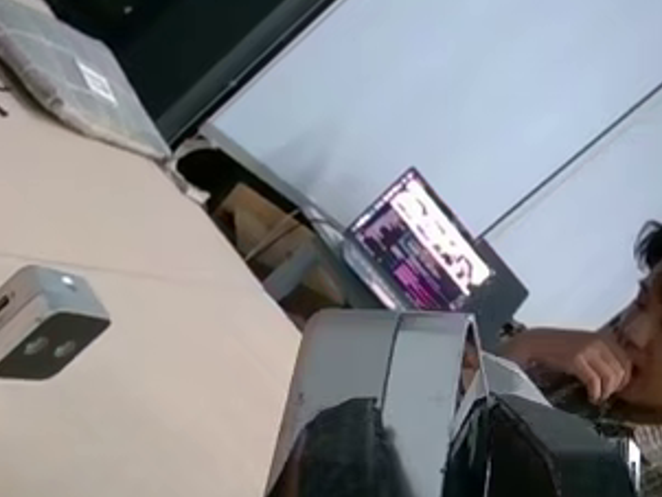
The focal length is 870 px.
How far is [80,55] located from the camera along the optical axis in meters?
0.669

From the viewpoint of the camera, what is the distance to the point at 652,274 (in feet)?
3.119

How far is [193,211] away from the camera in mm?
748

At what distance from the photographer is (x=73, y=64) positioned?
0.640m

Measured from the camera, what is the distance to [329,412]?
0.295ft

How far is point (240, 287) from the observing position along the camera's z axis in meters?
0.690

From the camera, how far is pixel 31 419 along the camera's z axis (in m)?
0.307

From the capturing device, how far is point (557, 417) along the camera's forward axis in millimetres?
93

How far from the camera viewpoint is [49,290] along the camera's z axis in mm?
303
